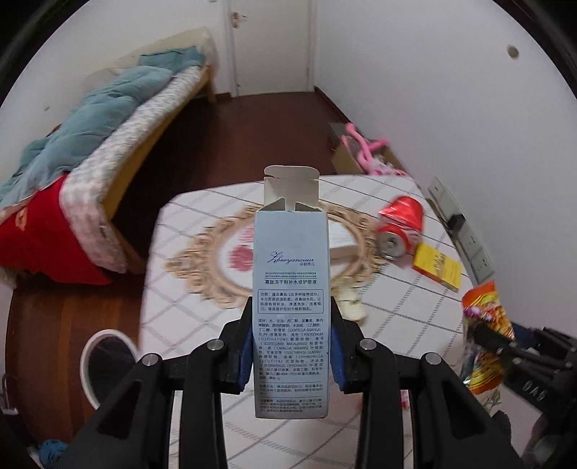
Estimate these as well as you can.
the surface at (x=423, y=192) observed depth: 797mm
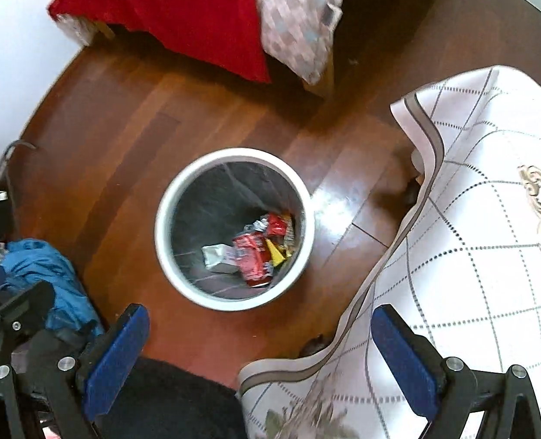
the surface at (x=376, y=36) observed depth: 721mm
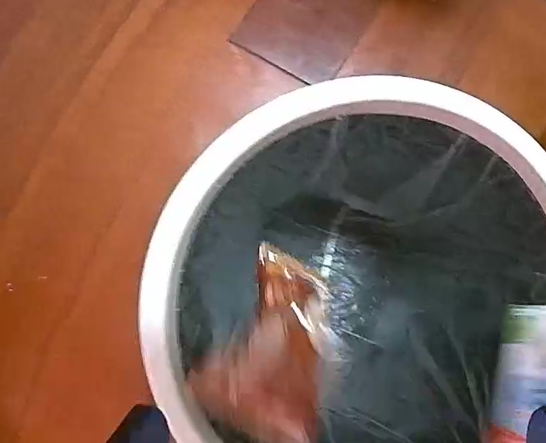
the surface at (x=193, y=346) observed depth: 244mm
